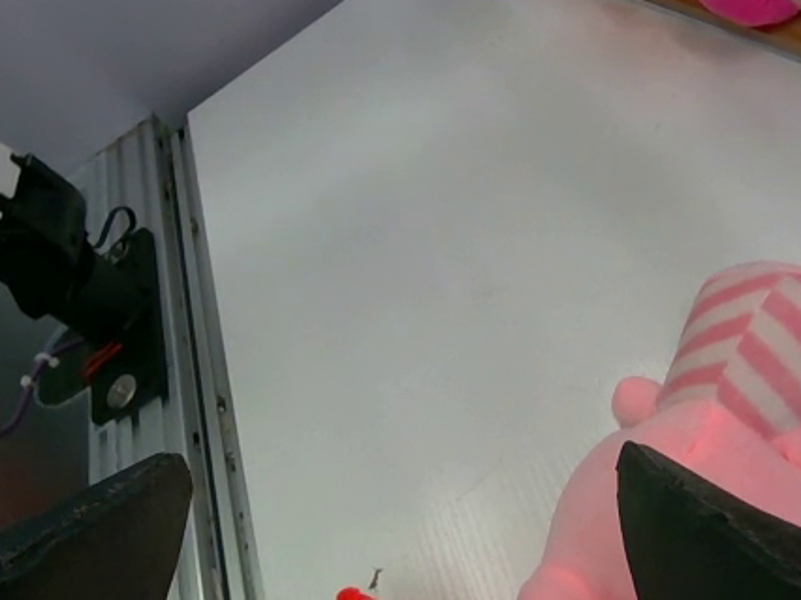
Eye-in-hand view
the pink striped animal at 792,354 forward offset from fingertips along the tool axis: 0.106 m
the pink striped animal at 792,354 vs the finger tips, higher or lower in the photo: Higher
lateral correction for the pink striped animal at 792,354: Right
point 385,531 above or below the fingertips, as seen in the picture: Below
